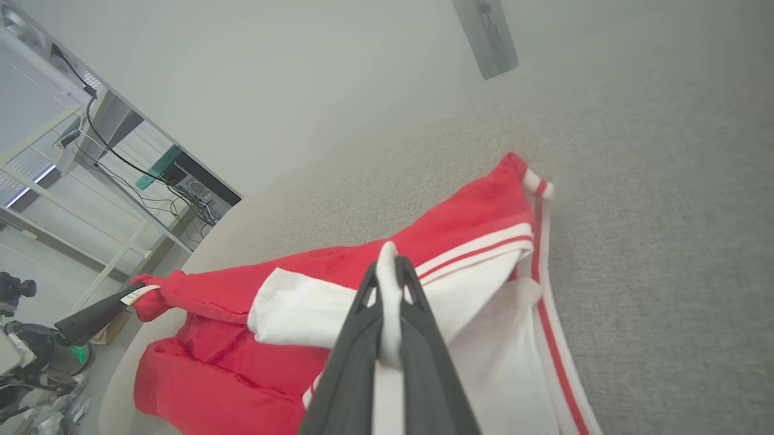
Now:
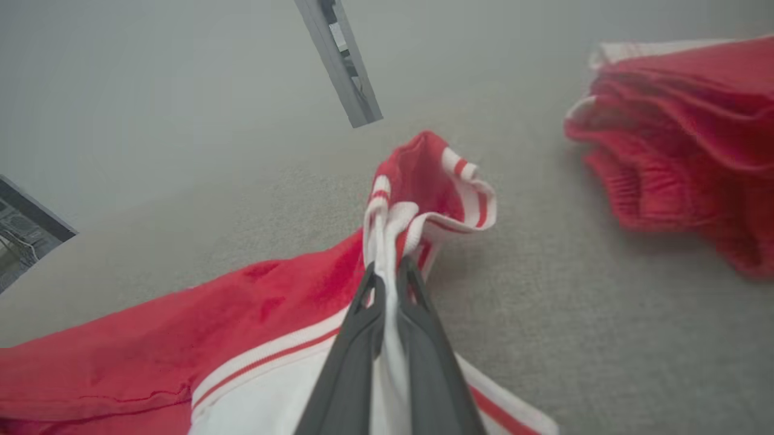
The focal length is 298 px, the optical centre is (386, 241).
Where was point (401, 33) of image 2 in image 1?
out of view
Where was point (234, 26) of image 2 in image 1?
out of view
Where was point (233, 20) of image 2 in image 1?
out of view
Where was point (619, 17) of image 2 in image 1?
out of view
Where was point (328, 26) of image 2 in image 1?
out of view
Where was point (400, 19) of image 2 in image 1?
out of view
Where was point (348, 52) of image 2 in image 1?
out of view
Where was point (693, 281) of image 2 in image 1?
out of view
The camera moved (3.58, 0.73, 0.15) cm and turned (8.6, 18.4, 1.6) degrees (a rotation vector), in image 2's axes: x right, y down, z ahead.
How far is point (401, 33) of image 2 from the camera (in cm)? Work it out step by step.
In image 1: out of view, so can't triangulate
Depth by eye ≈ 53.5 cm
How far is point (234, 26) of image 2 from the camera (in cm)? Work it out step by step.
In image 1: out of view, so can't triangulate
Depth by eye ≈ 54.6 cm
